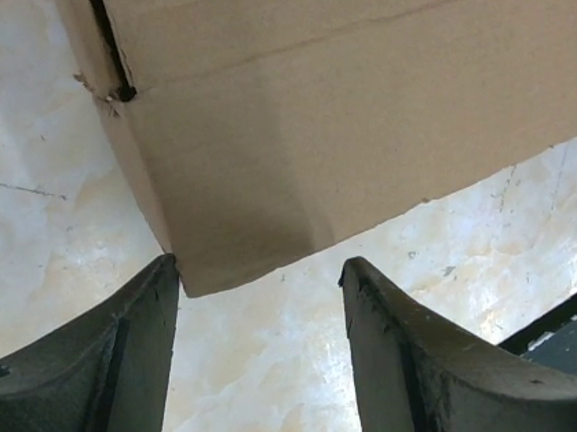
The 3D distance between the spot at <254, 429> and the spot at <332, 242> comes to 13.7 cm.
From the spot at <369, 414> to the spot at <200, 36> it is 9.4 cm.
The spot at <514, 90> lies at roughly 17.3 cm from the camera.
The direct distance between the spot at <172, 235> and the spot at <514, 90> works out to 11.6 cm.
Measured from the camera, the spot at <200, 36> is 12.5 cm away.
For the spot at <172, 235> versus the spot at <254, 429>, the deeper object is the spot at <254, 429>.
